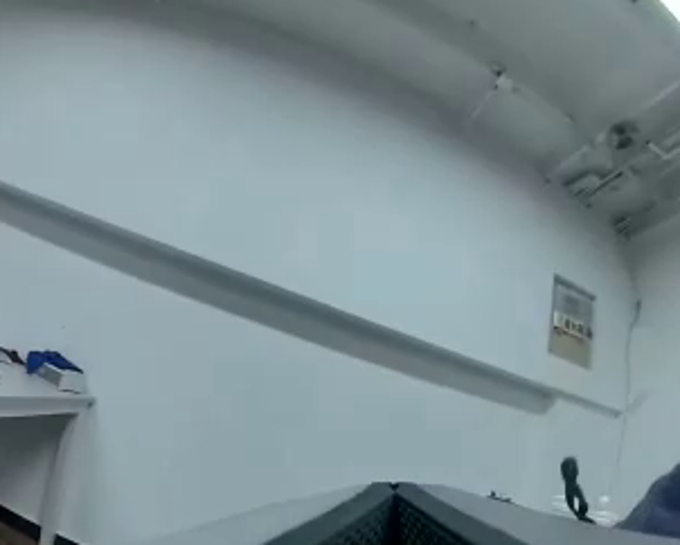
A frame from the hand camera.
**Question:** What depth does the camera see the spot at pixel column 102, row 352 at, in metres? Number only.
**Answer:** 1.40

**Question:** which one closer to camera, the spot at pixel column 320, row 176 or the spot at pixel column 156, row 275?
**Answer:** spot at pixel column 156, row 275

**Question:** From the camera, how far is the spot at pixel column 269, row 413, in metres? Number only.
**Answer:** 1.47

**Question:** Depth to the spot at pixel column 539, row 368, please. (in metres) Number only.
**Answer:** 1.75

**Question:** In this image, is the spot at pixel column 505, row 442 over 3 metres away from the camera? Reply YES or NO.
**Answer:** NO.

**Question:** So is the spot at pixel column 237, row 215 further from the camera than 1 metre, would you say? Reply YES or NO.
**Answer:** YES.

